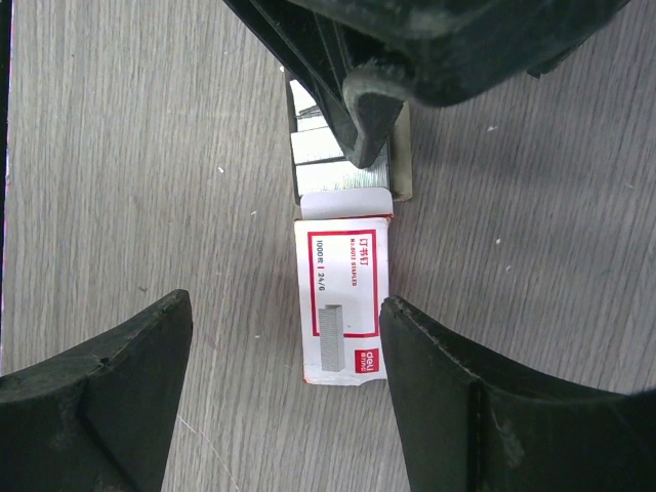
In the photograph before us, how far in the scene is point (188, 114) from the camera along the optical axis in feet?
0.62

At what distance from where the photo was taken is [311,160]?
0.17 m

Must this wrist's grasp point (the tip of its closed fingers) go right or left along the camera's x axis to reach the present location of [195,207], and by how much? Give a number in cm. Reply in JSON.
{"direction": "left", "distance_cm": 4.4}

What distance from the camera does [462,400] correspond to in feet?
0.27

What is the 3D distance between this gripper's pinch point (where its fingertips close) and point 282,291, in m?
0.05

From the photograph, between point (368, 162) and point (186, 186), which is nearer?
point (368, 162)

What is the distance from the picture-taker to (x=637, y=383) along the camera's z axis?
0.616 feet

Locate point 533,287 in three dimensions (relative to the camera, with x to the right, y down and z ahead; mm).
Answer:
(83, 17, 186)

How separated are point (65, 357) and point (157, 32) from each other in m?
0.15

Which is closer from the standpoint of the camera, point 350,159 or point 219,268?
point 350,159

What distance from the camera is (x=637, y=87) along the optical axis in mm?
172

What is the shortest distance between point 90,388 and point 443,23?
0.07m

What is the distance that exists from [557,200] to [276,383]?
0.14 meters

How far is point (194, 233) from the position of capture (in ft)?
0.64

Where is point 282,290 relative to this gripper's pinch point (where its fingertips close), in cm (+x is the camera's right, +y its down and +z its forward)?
(-0.6, 0.0, 4.7)

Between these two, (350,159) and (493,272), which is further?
(493,272)

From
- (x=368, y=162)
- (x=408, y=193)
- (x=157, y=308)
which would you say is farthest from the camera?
(x=408, y=193)

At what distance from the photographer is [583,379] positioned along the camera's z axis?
7.45 inches

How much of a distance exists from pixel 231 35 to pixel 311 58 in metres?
0.09

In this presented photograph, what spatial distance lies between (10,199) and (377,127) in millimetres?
187

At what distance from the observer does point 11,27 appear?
0.19 metres

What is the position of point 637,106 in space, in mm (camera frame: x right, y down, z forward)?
(114, -52, 173)

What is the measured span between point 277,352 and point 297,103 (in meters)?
0.11

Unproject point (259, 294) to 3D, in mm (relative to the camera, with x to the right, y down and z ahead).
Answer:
(-31, 22, 197)

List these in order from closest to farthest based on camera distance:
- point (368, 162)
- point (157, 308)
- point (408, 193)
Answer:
point (157, 308) < point (368, 162) < point (408, 193)

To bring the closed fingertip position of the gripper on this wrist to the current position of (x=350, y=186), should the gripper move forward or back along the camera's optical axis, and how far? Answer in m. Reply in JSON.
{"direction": "forward", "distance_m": 0.022}

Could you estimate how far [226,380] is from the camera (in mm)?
205
